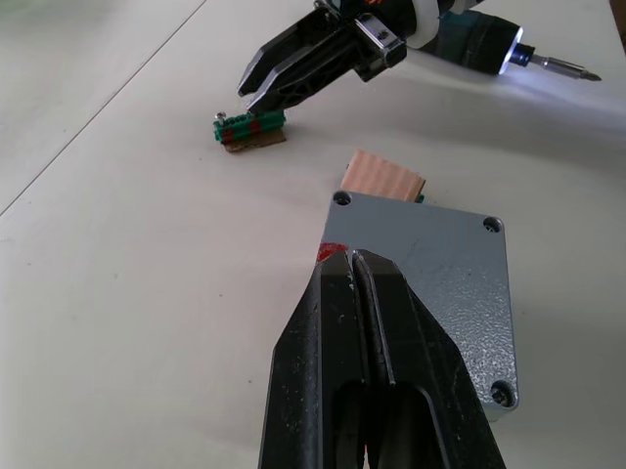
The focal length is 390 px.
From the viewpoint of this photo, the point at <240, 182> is 9.6 in away.
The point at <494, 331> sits 5.2 in from the camera.
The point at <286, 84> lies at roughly 8.9 in from the camera.
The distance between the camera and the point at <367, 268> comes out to 3.1 in.
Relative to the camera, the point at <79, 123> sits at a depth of 10.9 in.
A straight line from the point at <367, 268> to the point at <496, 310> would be 3.3 in long.
